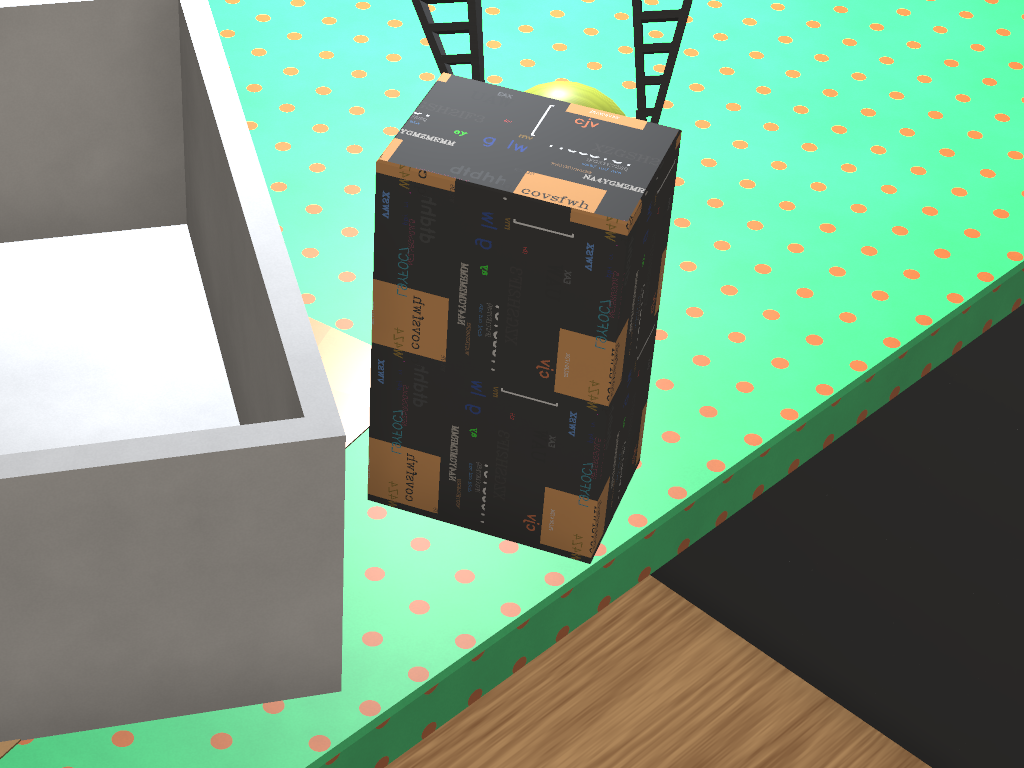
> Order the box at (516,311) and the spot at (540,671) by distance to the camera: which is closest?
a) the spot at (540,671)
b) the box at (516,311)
b
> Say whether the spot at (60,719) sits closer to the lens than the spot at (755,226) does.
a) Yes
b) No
a
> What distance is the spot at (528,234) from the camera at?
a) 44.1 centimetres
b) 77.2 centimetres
b
